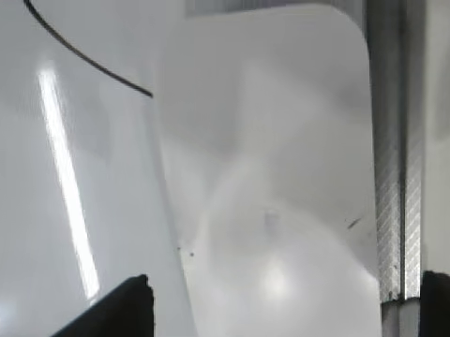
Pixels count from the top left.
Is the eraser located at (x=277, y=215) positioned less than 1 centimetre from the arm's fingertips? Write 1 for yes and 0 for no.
0
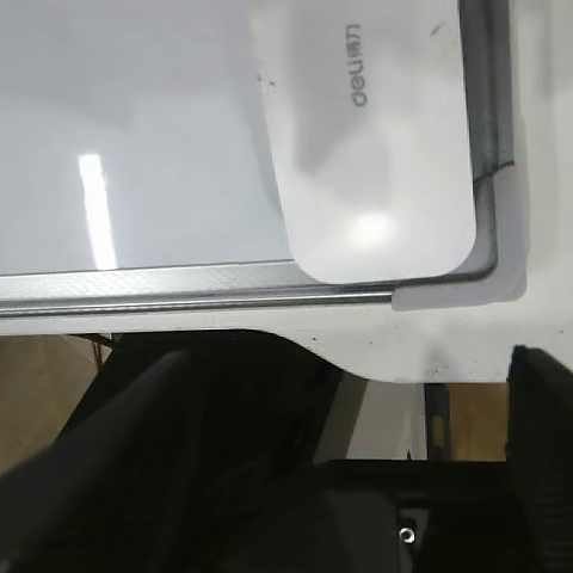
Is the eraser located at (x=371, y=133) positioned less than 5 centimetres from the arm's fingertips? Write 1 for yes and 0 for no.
0
